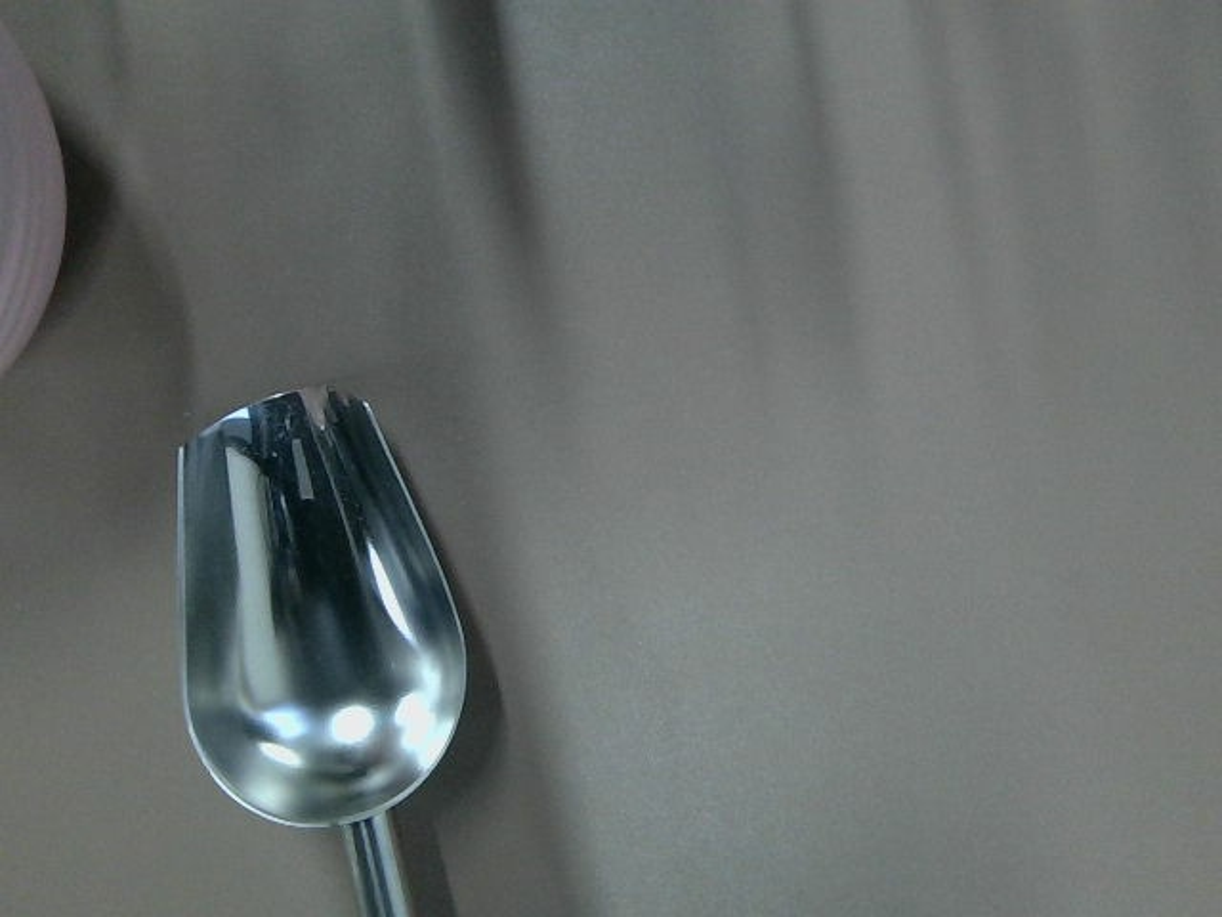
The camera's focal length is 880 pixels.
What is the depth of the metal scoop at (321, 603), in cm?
30.1
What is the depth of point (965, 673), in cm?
32.8
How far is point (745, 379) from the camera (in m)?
0.32
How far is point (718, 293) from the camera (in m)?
0.32
